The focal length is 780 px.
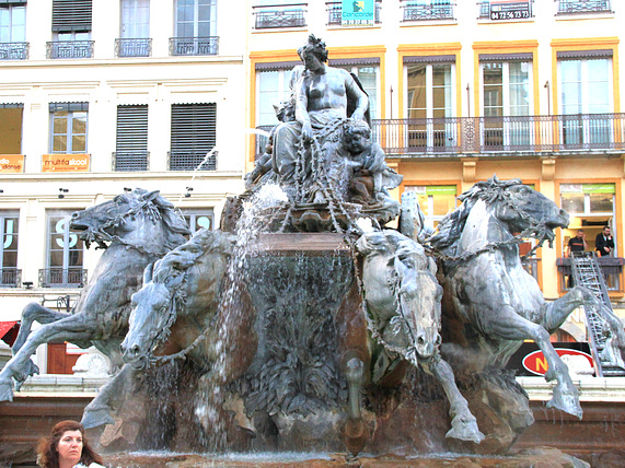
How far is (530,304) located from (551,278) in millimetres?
16785

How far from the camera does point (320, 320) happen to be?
22.6ft

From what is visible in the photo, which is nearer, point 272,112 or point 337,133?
point 337,133

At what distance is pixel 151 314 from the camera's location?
6.03m

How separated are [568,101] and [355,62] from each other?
22.4 ft

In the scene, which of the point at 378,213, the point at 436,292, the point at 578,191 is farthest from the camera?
the point at 578,191

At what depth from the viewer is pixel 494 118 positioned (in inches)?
947

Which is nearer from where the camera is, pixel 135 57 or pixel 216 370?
pixel 216 370

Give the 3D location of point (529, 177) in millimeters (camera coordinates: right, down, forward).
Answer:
(6668, -1734, 23883)

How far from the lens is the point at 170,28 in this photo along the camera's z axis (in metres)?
26.0

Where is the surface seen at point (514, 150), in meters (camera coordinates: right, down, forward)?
(6.18, -2.56, 23.70)

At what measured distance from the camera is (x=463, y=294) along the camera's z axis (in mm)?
6944

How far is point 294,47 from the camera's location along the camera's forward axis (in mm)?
25487

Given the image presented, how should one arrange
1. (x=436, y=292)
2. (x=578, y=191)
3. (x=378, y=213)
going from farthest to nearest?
(x=578, y=191) → (x=378, y=213) → (x=436, y=292)

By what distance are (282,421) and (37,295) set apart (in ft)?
61.5

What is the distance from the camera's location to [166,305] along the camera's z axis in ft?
20.2

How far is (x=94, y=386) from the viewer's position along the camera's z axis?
8602mm

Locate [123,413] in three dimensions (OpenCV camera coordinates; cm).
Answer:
(-167, 159, 685)

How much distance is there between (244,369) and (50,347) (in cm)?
1683

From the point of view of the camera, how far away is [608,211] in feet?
77.3

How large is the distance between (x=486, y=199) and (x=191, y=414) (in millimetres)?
3391

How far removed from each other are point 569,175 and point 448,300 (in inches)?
716
